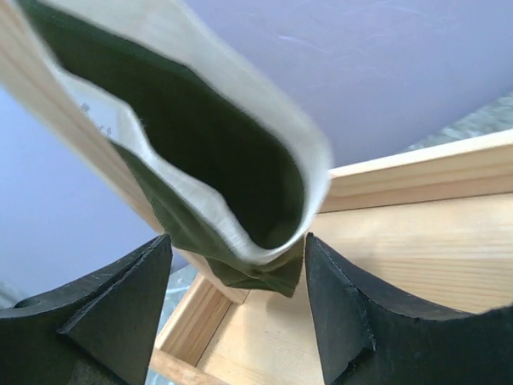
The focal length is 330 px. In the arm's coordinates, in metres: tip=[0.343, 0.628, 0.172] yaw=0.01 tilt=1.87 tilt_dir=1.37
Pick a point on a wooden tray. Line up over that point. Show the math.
Wooden tray: pixel (411, 246)
Where the gripper would land: (236, 243)
Error right in the picture ≈ 0.068 m
Error up in the picture ≈ 0.099 m
Picture right, in the arm's axes = (cos(yaw), sin(yaw)) = (cos(0.01), sin(0.01)) = (1.000, 0.010)
Picture up, in the arm's axes = (-sin(yaw), cos(yaw)) = (-0.010, 1.000)
Move = error right × picture right + error up × picture up = 0.068 × (1.000, 0.010) + 0.099 × (-0.010, 1.000) = (0.067, 0.100) m
Goal = tip + move = (0.343, 0.628) + (0.067, 0.100) = (0.410, 0.728) m
Length of the move = √(0.067² + 0.100²) = 0.120 m
Lined up before moving (within 0.02 m)? 0.120 ≥ 0.02, so no
